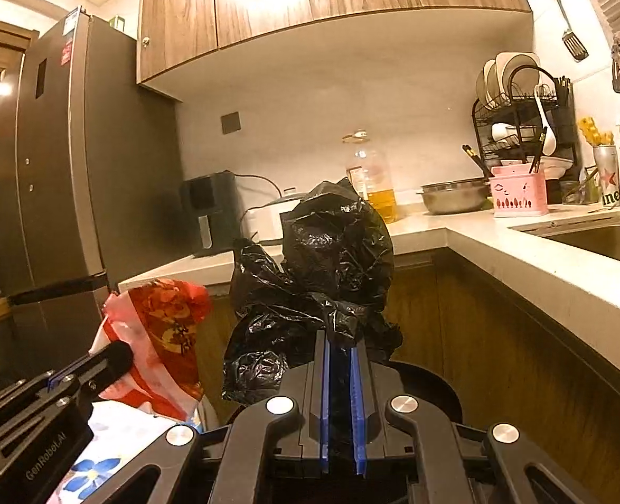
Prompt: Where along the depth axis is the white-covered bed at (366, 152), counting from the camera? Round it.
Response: No white-covered bed in view, so I can't say.

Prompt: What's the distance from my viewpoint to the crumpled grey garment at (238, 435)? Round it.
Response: The camera can't see the crumpled grey garment from here.

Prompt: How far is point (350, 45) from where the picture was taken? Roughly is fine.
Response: It's roughly 1122 mm from the lens.

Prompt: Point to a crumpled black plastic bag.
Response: (320, 266)

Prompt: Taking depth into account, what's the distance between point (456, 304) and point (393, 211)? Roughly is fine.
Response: roughly 459 mm

